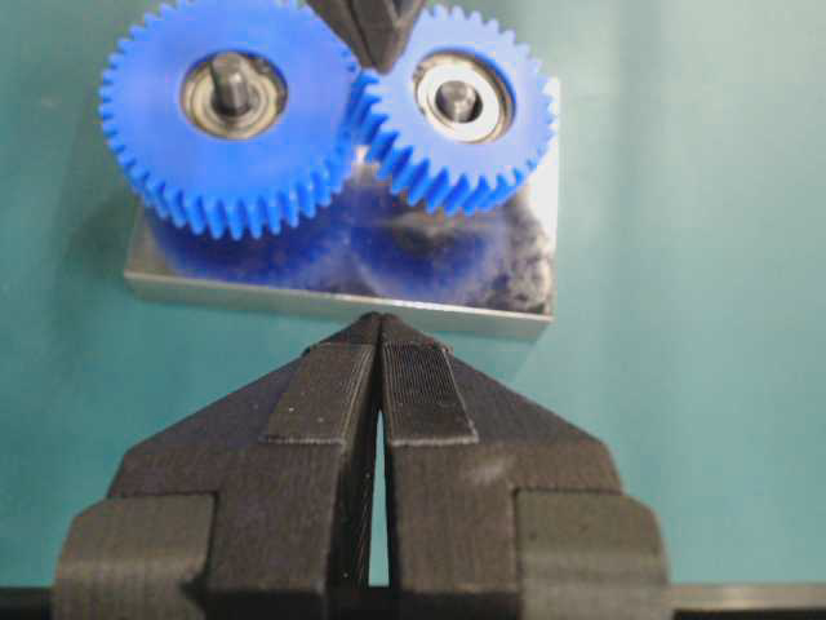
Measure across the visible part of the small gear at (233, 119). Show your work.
Real size ~ 7.5 cm
Endpoints: (102, 119), (345, 119)
Size in pixels = 345 - 102 = 243 px
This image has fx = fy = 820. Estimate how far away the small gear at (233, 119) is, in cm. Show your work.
Distance = focal length * real size / size in pixels = 820 * 7.5 / 243 = 25.3 cm
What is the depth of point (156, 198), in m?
0.248
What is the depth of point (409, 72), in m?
0.243
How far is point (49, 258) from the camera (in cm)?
30.1
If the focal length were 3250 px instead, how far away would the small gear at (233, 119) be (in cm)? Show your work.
Distance = focal length * real size / size in pixels = 3250 * 7.5 / 243 = 100.3 cm
